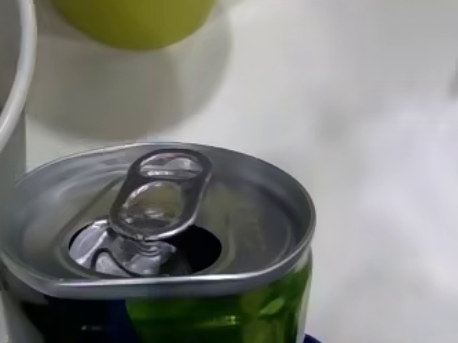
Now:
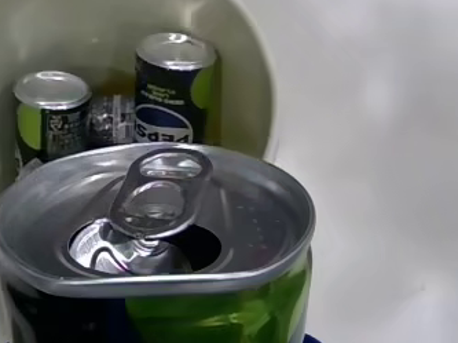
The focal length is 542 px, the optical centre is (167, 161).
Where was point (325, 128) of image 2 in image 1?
out of view
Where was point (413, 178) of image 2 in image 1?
[401, 16]
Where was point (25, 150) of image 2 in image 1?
out of view
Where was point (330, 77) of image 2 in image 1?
out of view
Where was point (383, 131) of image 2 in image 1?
out of view
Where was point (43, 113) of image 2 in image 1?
out of view
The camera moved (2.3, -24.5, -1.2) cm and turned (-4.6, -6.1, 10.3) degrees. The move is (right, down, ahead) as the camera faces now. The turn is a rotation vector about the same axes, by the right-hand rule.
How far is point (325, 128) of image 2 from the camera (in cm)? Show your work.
In image 1: out of view, so can't triangulate
Estimated depth ≈ 52.5 cm
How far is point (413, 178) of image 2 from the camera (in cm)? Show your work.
In image 1: (401, 16)
Lens distortion: small
With the camera's turn undone = (401, 16) rotated by (4.6, 6.1, -10.3) degrees = (444, -89)
Shift in y = -89 - 178 = -267 px
Pixels from centre = -89 - 161 = -250 px
Depth = (focal length × move down - pixels from centre × move ahead) / shift = (542 × (-24.5) - (-250) × (-1.2)) / (-267) = (-13279 - 300) / (-267) = -13579 / (-267) = 50.9 cm
